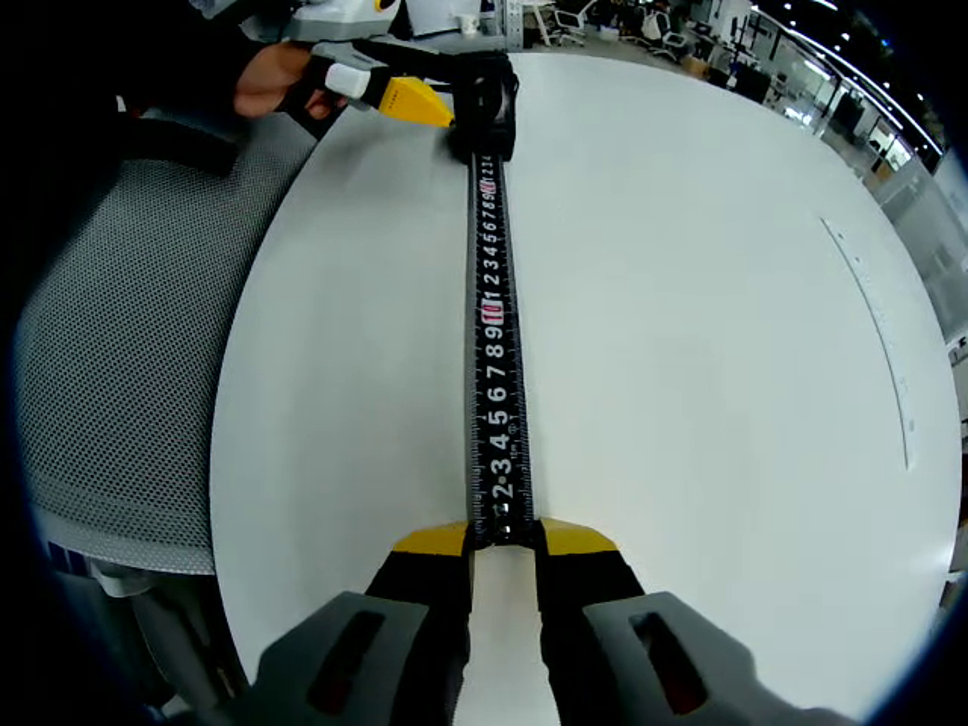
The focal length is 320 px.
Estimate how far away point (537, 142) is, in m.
0.22
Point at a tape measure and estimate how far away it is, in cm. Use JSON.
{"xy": [502, 507], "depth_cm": 11.4}
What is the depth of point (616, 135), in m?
0.22
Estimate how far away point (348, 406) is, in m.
0.15
